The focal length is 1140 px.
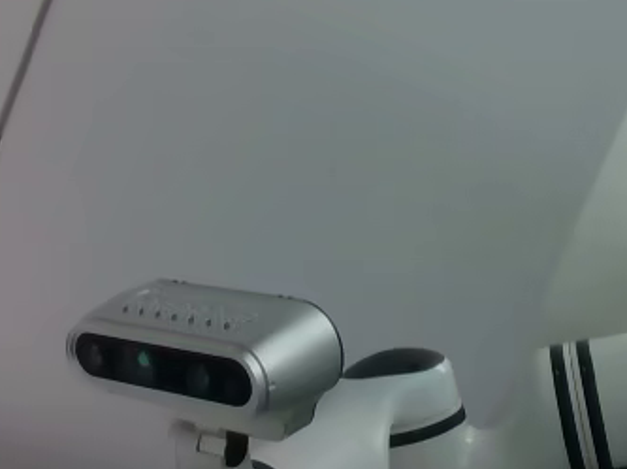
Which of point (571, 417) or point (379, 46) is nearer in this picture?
point (571, 417)

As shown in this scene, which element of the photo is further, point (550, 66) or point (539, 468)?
point (550, 66)

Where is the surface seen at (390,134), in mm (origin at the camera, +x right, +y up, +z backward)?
(52, 67, -769)

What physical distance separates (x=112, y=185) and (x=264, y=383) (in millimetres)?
405

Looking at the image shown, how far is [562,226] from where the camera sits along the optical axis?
2.571 ft

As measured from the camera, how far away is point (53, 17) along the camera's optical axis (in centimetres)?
75.4

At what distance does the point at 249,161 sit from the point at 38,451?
24.7 centimetres

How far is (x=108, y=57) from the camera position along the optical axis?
759mm

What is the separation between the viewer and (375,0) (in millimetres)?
752

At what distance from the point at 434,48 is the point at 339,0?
0.07 metres

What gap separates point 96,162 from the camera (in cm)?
77.1

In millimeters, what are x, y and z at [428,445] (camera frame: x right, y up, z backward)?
(51, -94, -508)

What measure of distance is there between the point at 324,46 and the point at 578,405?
0.34m

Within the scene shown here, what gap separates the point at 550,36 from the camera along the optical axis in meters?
0.76

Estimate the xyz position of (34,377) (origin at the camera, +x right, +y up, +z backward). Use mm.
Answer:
(-188, -97, -796)

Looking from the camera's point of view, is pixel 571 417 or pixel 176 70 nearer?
pixel 571 417

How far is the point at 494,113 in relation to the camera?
0.77 m

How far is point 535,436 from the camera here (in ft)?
1.67

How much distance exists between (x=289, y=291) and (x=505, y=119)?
0.619 ft

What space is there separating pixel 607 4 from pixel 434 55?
12.1 centimetres

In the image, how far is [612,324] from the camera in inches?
97.66
